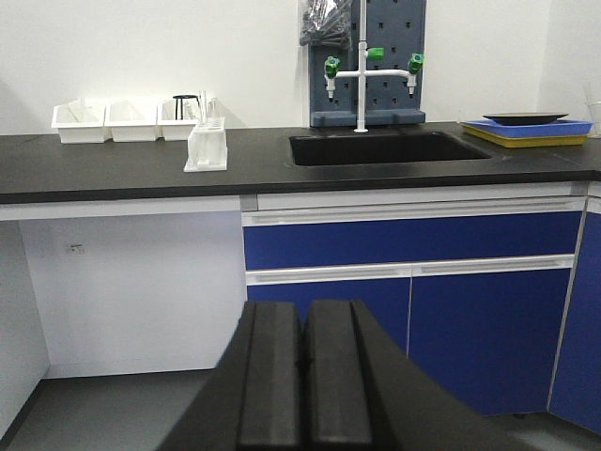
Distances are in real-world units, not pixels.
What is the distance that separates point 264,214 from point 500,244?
55.4 centimetres

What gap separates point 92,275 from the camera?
4.602 ft

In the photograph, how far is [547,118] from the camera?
4.197 ft

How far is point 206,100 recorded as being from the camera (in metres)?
1.64

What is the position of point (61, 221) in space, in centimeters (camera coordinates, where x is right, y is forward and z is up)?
(-68.7, 135.1, -2.9)

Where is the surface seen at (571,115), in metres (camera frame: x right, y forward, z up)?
(0.919, 1.607, 0.327)

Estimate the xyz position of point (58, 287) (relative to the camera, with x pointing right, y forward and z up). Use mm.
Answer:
(-723, 1405, -227)

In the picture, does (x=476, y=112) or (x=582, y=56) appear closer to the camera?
(x=582, y=56)

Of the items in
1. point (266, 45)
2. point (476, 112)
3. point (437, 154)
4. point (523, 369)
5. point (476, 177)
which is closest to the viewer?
point (476, 177)

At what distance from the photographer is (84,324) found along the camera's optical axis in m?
1.45

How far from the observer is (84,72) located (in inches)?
62.98

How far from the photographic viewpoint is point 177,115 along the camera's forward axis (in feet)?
5.13

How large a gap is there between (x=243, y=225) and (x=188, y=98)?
2.150 feet

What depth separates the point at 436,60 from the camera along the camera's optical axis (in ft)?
5.47

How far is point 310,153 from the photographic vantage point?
1.51 meters

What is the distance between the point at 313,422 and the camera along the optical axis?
0.08 metres

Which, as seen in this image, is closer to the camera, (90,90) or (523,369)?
(523,369)

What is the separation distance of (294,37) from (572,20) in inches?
36.25

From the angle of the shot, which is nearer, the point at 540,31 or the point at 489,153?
the point at 489,153

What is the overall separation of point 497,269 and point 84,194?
0.94 m

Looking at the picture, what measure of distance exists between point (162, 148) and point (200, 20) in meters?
0.51

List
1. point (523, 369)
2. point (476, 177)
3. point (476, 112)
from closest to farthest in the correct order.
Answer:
1. point (476, 177)
2. point (523, 369)
3. point (476, 112)

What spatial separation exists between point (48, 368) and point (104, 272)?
15.38 inches
